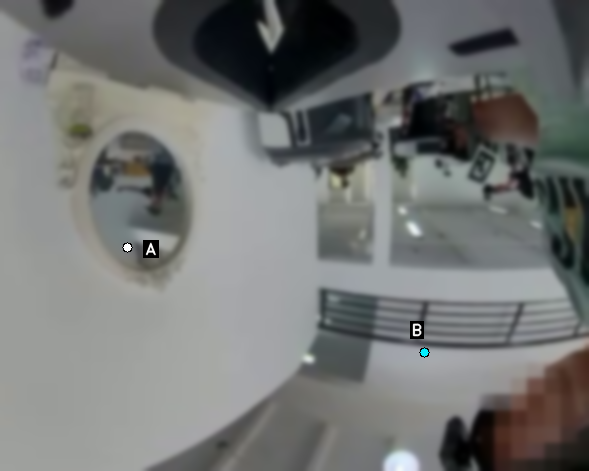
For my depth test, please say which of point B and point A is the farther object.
Point B.
